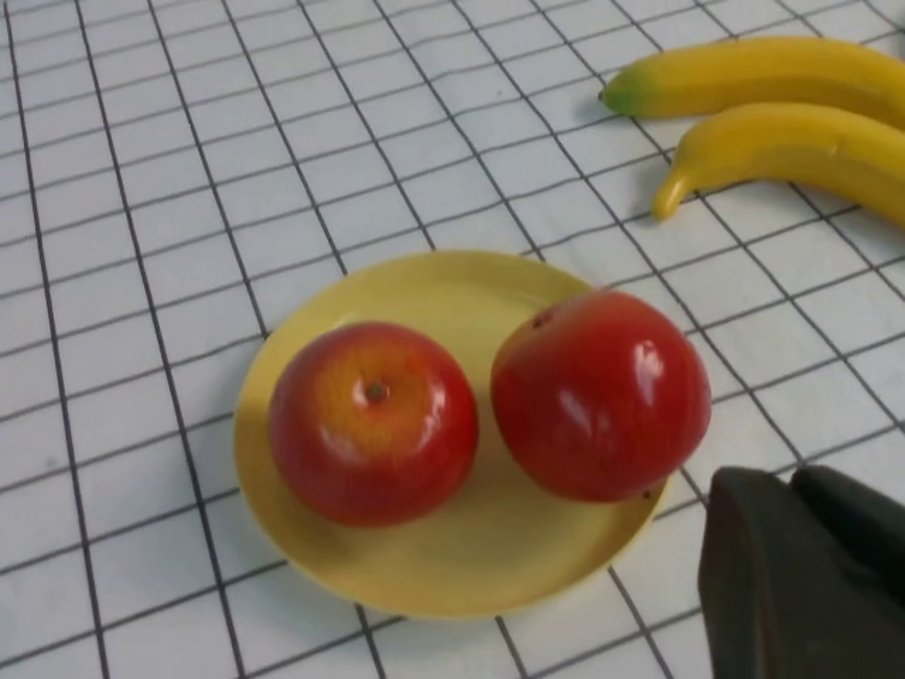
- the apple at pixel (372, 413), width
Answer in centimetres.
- 7.6 centimetres
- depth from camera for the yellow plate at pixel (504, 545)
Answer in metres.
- 0.343 metres
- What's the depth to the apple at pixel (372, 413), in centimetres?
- 29.6 centimetres
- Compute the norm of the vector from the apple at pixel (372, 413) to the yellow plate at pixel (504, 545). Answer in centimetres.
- 8.8 centimetres
